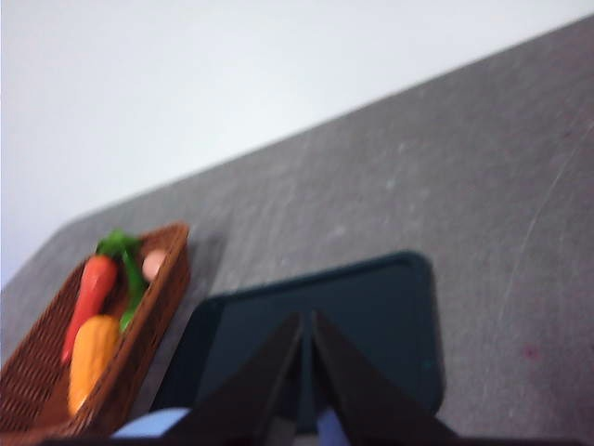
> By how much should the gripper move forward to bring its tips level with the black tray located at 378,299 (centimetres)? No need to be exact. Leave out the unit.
22
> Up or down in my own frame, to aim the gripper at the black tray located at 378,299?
down
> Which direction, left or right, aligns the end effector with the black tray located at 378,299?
right
